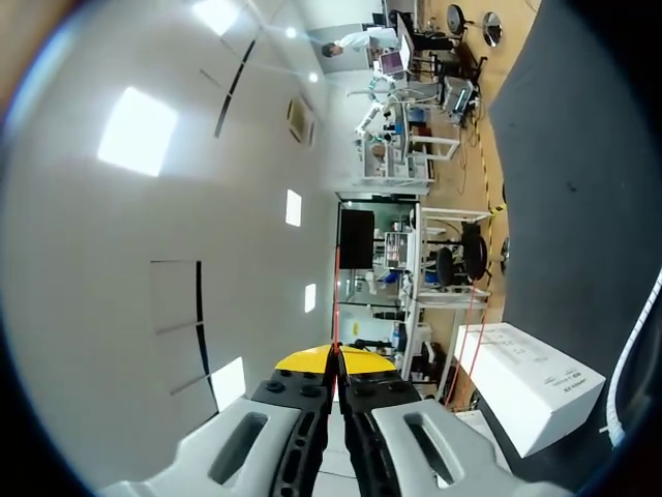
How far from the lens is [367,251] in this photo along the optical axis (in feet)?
7.382

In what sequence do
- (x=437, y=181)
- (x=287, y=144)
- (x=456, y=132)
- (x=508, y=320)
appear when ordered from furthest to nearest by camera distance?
(x=437, y=181) → (x=287, y=144) → (x=456, y=132) → (x=508, y=320)

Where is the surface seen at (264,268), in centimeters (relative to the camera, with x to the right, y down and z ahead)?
(-102.3, 22.2, 297.1)

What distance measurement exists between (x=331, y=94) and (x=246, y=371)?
6.202 metres

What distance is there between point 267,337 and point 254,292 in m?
0.831

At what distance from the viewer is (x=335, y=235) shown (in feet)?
20.746

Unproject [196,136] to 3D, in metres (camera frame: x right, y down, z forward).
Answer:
(-1.283, -1.065, 1.476)

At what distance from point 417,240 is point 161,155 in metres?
2.216

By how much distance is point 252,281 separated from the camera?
8.816 ft

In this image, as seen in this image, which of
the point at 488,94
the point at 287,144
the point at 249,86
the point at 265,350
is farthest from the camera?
the point at 287,144

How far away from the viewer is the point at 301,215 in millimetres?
4120

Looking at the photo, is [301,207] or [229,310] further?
[301,207]

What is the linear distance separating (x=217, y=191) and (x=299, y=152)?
228.2cm

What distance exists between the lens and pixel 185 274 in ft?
5.178

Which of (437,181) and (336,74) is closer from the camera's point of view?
(437,181)

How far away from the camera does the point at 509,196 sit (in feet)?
1.072

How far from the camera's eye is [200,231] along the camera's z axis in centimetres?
174.0

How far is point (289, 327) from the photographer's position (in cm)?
381.8

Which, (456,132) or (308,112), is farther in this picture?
(308,112)

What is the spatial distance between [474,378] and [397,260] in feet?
6.166

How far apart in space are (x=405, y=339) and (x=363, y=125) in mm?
2306

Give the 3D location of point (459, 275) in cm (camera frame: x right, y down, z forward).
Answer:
(136.8, 25.5, 214.7)

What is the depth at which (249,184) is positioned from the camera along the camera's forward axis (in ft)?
8.071
